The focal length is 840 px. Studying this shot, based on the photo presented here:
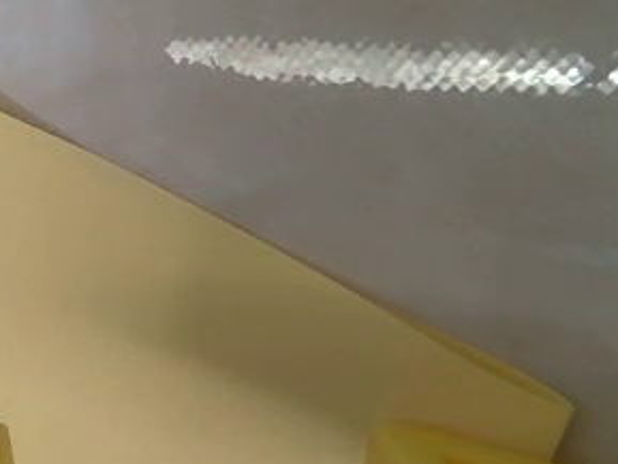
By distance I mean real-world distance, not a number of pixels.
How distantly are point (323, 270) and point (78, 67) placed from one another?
41 millimetres

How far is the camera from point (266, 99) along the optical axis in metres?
0.094

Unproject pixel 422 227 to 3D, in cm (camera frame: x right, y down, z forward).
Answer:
(1.1, -0.1, 9.0)

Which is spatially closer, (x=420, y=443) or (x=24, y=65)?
(x=420, y=443)

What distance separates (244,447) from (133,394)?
17mm

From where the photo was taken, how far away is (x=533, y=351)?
8.8 centimetres

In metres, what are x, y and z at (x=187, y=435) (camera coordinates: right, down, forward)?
(-0.016, 0.026, 0.109)

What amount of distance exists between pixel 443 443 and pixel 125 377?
44 mm

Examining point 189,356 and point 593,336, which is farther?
point 189,356

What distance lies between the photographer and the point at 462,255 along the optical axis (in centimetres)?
8.9

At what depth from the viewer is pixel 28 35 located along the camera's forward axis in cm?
10.6

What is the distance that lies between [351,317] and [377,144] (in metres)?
0.020

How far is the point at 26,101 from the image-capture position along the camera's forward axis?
0.109 metres

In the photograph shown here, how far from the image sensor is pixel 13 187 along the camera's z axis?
0.113 meters

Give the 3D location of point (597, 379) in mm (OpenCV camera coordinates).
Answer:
(27, 14, 87)

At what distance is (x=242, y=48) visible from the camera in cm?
9.4

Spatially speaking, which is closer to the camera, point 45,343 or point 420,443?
point 420,443

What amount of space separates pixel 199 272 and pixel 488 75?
0.041 m

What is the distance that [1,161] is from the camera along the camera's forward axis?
114 millimetres

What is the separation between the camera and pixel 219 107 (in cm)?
9.7

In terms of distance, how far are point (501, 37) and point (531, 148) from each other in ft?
0.036
